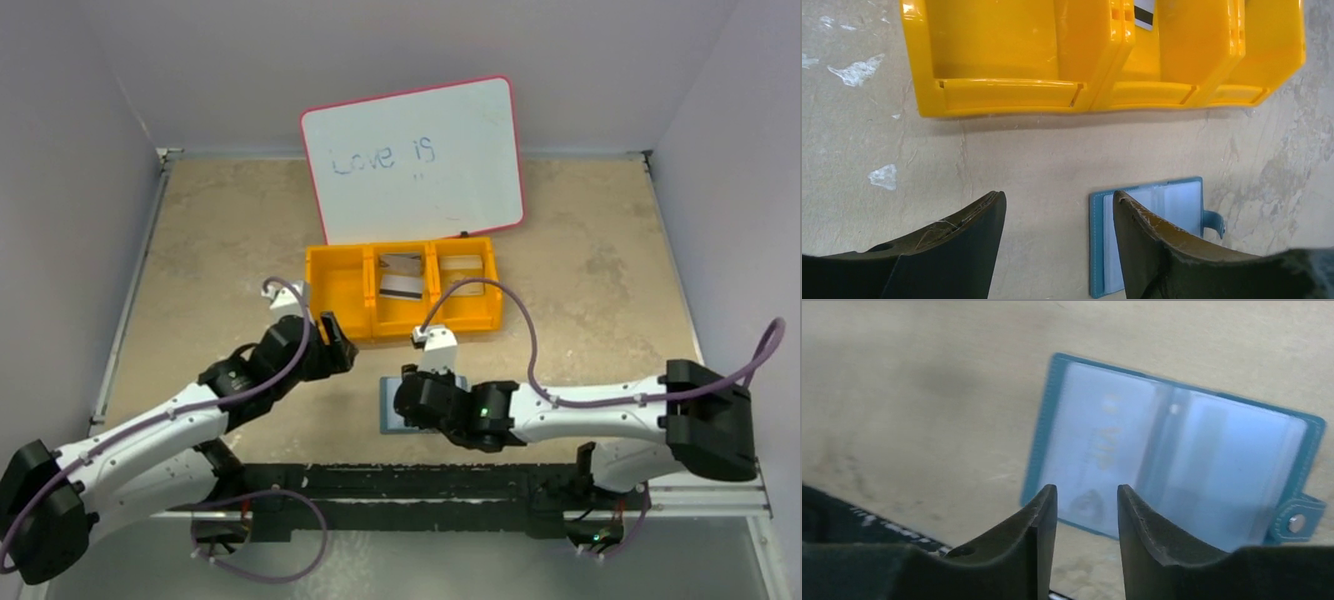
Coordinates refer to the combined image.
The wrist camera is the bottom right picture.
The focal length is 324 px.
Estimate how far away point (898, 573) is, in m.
0.033
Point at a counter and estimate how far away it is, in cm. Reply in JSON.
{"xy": [917, 386], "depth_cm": 23.0}
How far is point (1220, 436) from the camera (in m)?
0.180
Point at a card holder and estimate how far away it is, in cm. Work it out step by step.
Pixel: (1171, 450)
Endpoints: (1035, 432), (1325, 505)
Span in the image = √((1325 - 1035)² + (505 - 432)²) = 299 px
True span ≈ 17.5 cm
Depth = focal length × true span / span in the image = 324 × 17.5 / 299 = 19.0 cm
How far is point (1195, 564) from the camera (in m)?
0.065
